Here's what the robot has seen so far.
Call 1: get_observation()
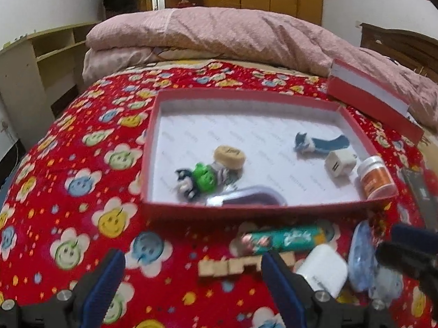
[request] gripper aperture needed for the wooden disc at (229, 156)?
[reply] 3.1 cm
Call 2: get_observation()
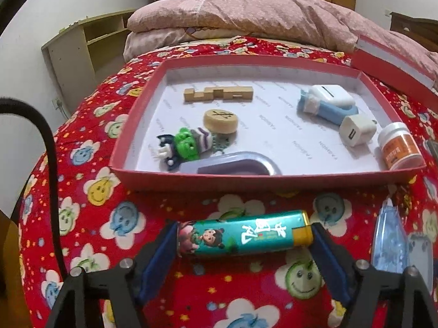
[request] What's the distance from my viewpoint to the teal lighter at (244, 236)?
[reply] 10.6 cm
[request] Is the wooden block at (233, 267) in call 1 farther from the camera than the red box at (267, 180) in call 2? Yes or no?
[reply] yes
